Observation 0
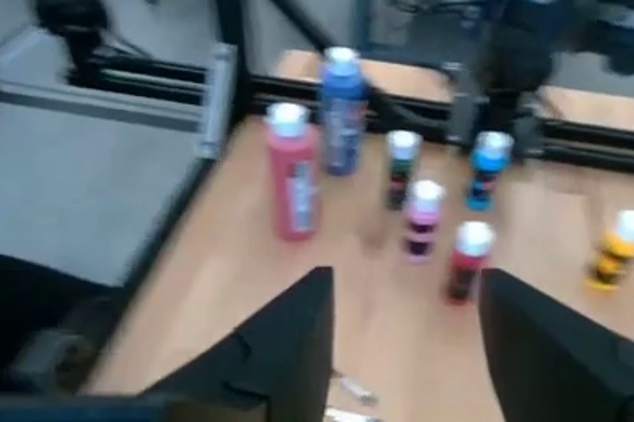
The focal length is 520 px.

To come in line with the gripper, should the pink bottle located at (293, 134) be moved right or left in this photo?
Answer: right
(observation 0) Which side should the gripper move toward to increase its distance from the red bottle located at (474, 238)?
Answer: left
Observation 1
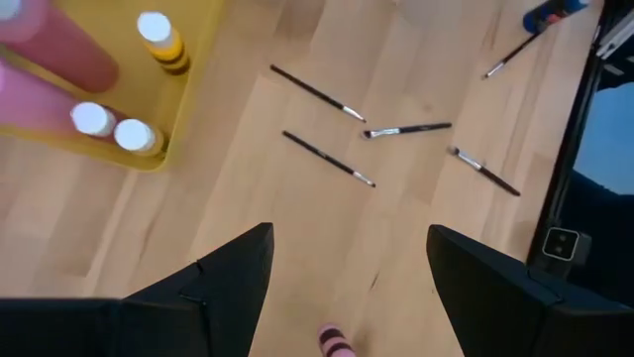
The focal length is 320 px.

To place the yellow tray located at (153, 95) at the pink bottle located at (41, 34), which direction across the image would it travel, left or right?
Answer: left
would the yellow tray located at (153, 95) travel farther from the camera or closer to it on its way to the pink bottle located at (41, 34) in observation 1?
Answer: closer
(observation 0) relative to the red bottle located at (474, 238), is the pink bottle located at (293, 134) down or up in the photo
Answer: up
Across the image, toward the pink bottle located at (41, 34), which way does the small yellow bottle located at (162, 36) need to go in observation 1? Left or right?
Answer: left
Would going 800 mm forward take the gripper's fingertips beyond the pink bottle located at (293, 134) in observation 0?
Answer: yes
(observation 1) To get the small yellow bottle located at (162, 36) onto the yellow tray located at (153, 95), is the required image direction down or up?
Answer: down
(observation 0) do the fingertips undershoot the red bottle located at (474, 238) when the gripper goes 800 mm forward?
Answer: no
